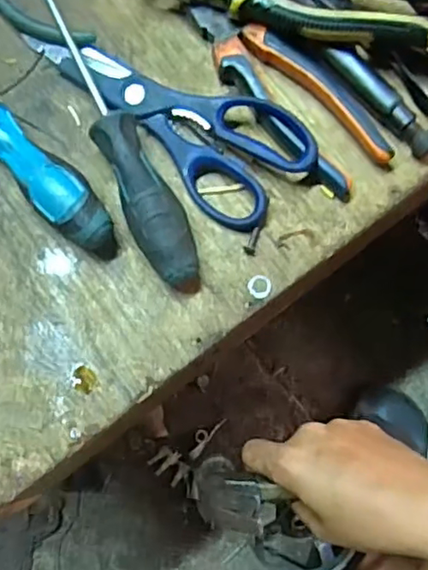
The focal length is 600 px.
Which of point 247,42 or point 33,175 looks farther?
point 247,42

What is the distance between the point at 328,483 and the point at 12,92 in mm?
323

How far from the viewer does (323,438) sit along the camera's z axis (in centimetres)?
36.6

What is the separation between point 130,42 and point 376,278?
41.1 cm

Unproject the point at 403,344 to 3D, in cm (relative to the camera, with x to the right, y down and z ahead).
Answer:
(22.0, 7.0, 69.6)

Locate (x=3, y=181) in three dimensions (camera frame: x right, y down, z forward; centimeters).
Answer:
(-13.6, -6.6, 39.1)

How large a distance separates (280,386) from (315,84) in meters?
0.38

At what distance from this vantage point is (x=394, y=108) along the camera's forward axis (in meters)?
0.39

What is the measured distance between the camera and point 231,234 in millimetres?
387

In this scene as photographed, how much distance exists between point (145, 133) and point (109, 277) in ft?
0.33

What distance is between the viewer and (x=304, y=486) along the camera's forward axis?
1.153 feet

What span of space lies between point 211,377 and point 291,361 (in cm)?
9.5

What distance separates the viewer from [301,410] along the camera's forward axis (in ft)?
2.21

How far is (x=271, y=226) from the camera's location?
388mm

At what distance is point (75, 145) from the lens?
40.0cm

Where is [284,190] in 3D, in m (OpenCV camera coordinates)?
(0.046, -0.061, 0.394)

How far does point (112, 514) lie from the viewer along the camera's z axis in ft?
2.12

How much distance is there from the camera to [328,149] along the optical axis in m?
0.40

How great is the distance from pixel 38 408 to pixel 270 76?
0.26m
